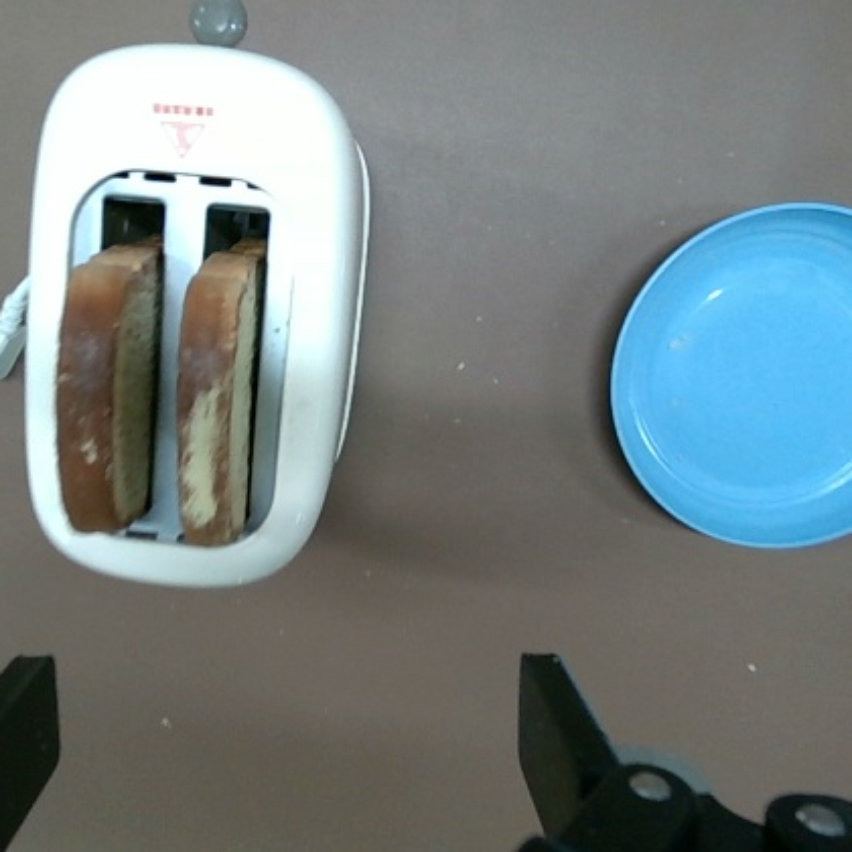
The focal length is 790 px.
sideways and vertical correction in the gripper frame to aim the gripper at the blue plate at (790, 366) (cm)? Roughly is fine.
To line the gripper up with the blue plate at (790, 366) in its own frame, it should move 27 centimeters to the right and 4 centimeters up.
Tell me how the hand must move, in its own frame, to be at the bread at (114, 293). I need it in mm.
The fingertips will meet the bread at (114, 293) after a gripper-frame move of 65 millimeters to the left, 80 millimeters up and 107 millimeters forward.
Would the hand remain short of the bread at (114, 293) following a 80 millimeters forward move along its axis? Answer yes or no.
Yes
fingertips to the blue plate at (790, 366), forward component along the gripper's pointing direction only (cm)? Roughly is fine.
The blue plate at (790, 366) lies ahead of the gripper tips, along the gripper axis, by 29 centimeters.
